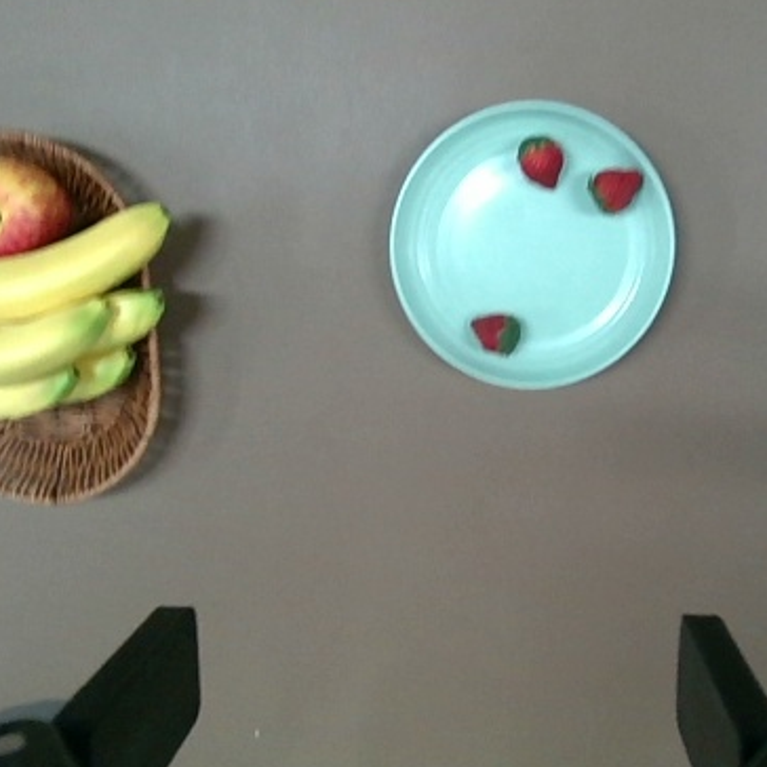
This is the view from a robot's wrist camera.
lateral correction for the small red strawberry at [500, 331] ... right
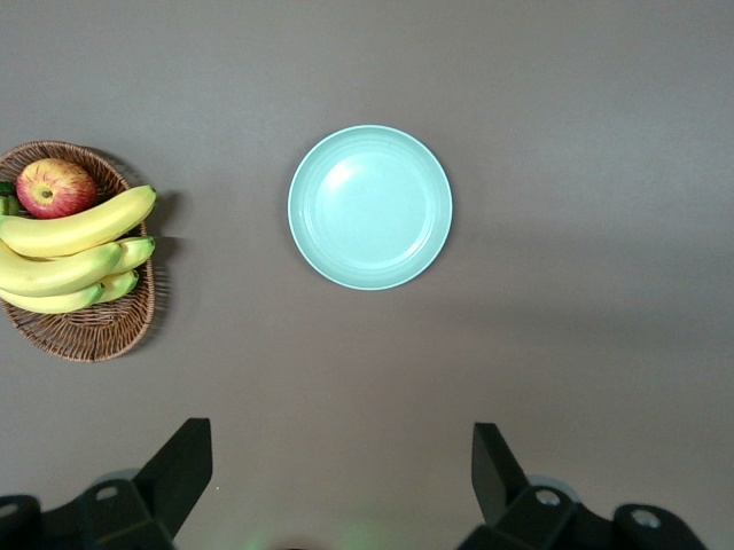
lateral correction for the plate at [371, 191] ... right
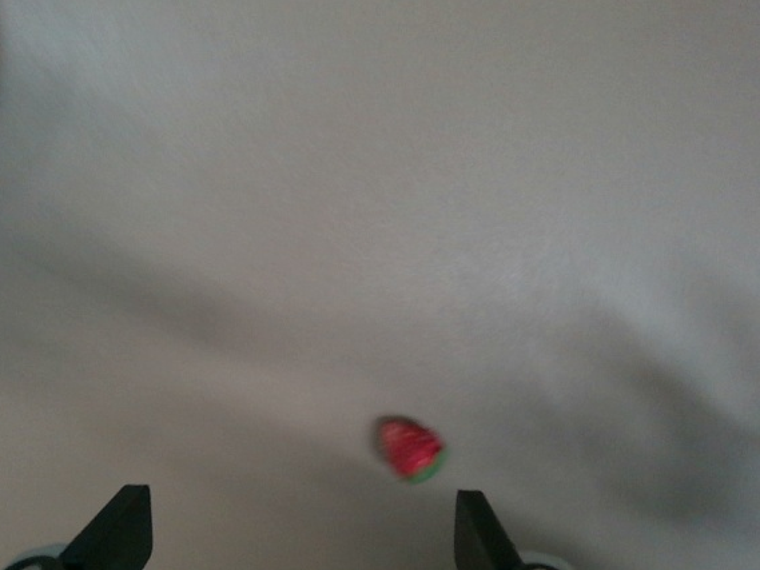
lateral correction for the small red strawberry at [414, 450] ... right
